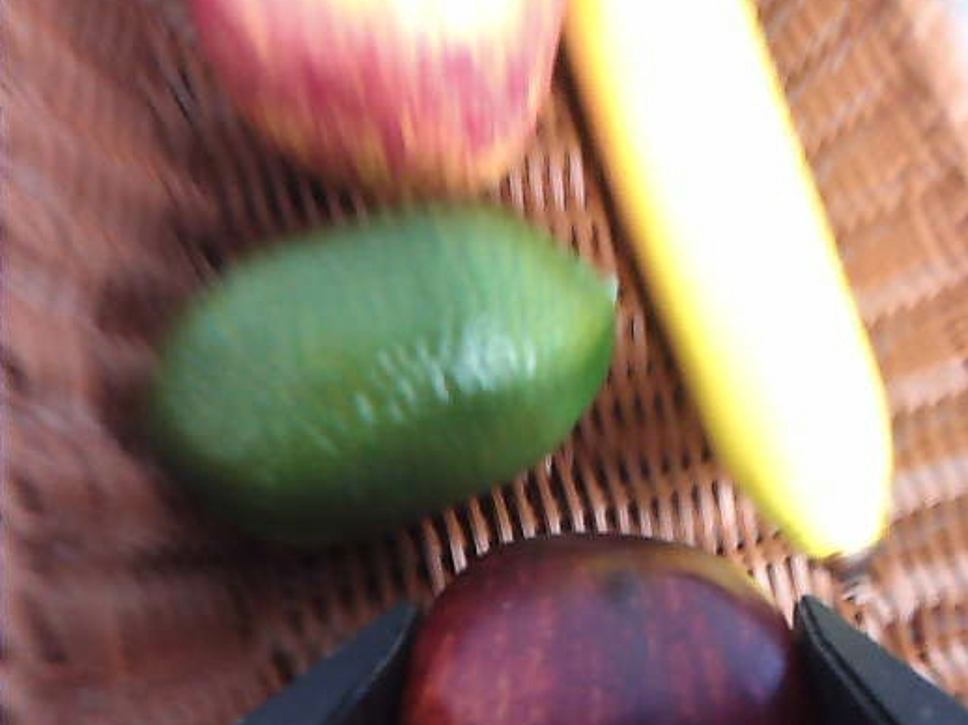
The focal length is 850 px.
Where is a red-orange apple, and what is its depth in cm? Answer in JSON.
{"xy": [382, 56], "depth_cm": 14.3}
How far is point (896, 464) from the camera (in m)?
0.192
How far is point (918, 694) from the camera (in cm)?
9.2
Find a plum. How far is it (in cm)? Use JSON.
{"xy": [608, 712], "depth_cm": 9.2}
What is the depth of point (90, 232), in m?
0.153
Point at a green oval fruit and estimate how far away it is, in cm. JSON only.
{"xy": [382, 365], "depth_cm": 13.6}
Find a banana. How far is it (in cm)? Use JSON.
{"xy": [739, 255], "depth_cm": 17.1}
